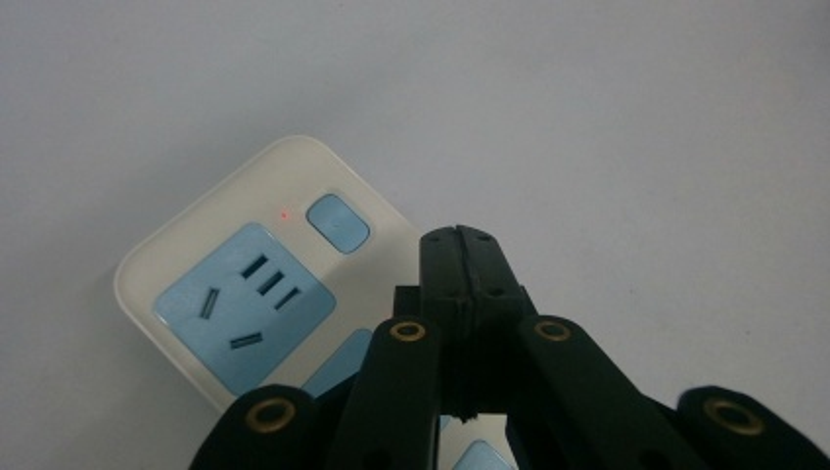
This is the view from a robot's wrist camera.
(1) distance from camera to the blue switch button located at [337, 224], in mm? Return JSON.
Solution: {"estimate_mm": 122}
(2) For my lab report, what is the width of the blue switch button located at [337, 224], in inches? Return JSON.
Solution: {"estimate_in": 0.4}
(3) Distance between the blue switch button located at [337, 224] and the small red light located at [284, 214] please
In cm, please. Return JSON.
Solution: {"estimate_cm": 1.5}
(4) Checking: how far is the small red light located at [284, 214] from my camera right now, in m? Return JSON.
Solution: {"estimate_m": 0.120}
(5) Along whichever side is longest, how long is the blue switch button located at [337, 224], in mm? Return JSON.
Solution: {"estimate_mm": 18}
